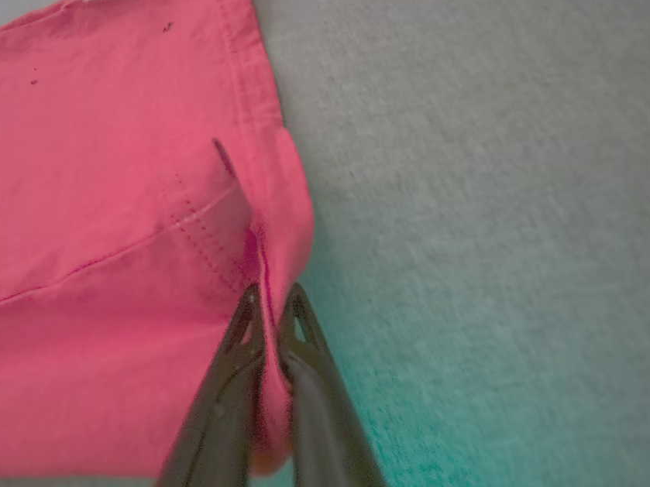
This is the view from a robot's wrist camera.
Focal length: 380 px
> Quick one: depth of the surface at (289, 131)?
approx. 149 mm
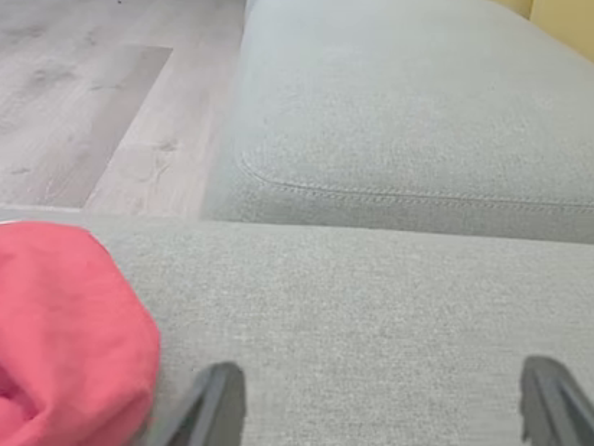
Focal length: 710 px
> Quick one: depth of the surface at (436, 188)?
approx. 607 mm
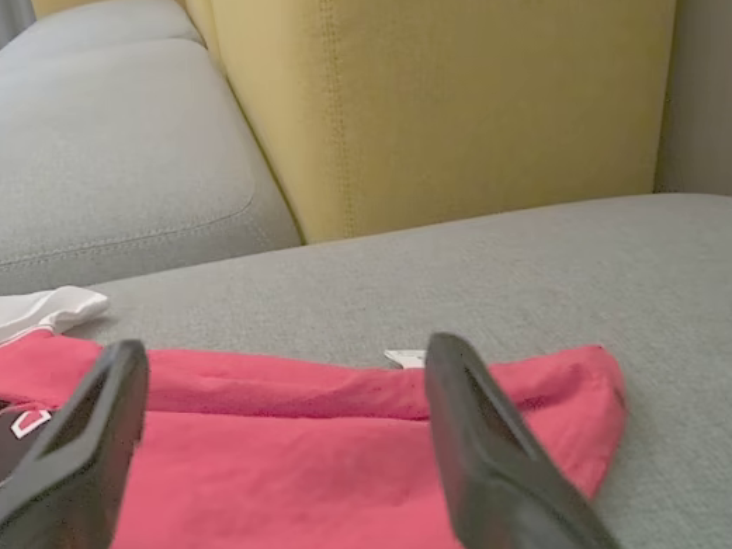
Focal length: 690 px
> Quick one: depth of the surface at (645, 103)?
approx. 607 mm
